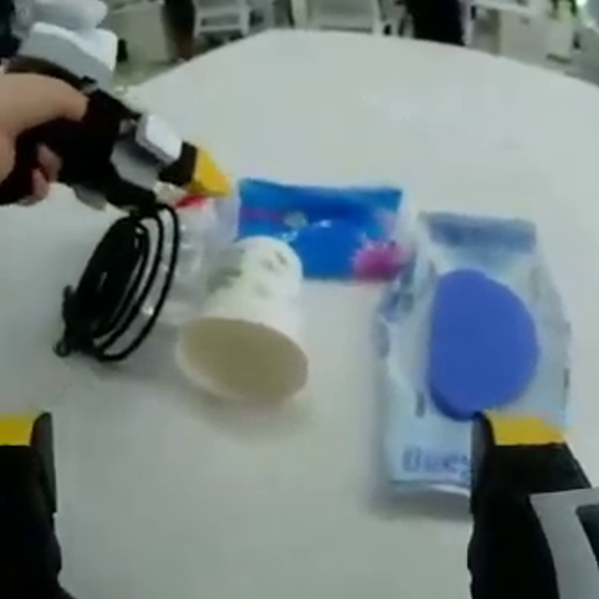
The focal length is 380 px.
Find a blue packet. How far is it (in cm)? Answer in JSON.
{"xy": [341, 226], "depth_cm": 28.5}
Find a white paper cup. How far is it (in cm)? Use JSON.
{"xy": [240, 349], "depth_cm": 18.1}
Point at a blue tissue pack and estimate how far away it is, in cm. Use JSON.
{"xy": [424, 433], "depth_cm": 16.8}
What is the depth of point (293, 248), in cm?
28.8
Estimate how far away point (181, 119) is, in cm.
53.6
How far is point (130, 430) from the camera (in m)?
0.198
